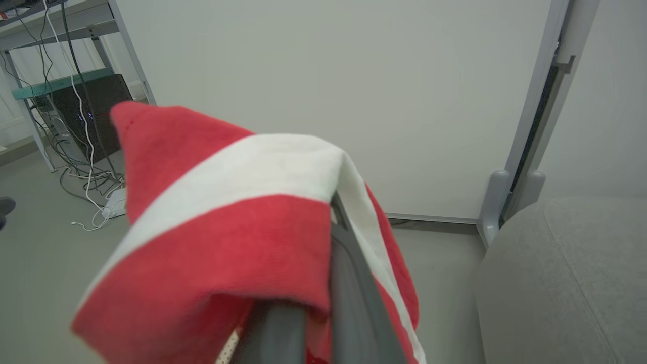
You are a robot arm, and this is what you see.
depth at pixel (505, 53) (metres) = 0.47
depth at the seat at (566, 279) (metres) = 0.26
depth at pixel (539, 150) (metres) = 0.55
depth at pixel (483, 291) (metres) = 0.43
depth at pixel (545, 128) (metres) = 0.52
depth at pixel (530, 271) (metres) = 0.31
